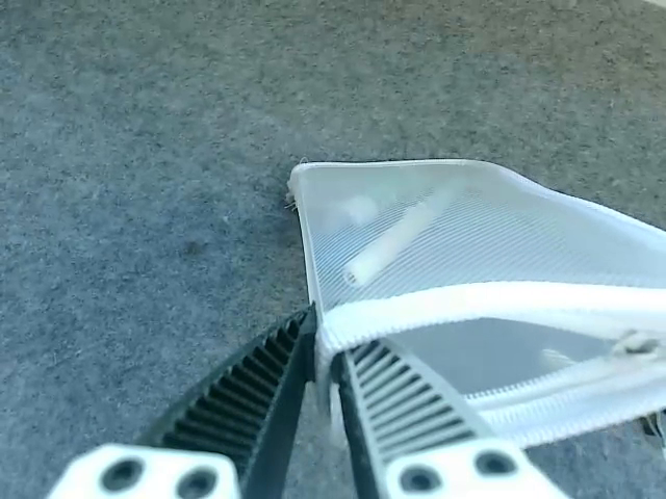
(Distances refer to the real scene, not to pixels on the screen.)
how far away is the spot at (336, 124) from the spot at (650, 157)
Answer: 225 mm
From this vantage point, how far off is the spot at (626, 73)?
Answer: 372 mm
How far is the spot at (389, 422) away from the spot at (626, 73)?
Answer: 397 mm
In three-dimensional space, how far apart are the spot at (580, 188) and the spot at (45, 85)?
Answer: 387 mm
Tell me: the spot at (389, 422) or the spot at (580, 188), which is nearer the camera?
Answer: the spot at (389, 422)
The spot at (45, 85): less than 100 mm from camera?
Answer: no
